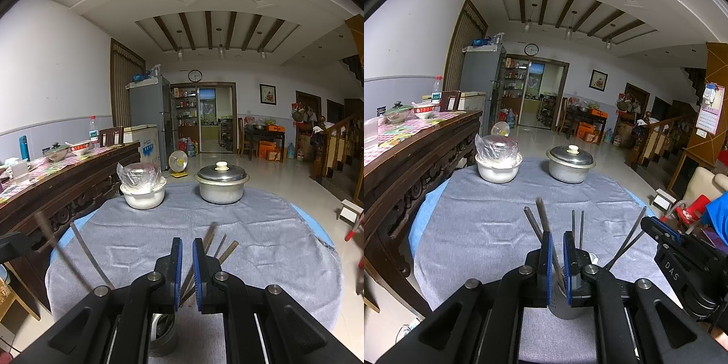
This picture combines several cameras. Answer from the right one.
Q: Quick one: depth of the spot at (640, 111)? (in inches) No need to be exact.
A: The spot at (640, 111) sits about 181 inches away.
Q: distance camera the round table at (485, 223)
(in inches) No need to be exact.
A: About 17 inches from the camera.
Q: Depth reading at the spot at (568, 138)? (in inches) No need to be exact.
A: Looks like 167 inches.
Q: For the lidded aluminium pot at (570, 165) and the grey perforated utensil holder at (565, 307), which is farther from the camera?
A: The farther one is the lidded aluminium pot.
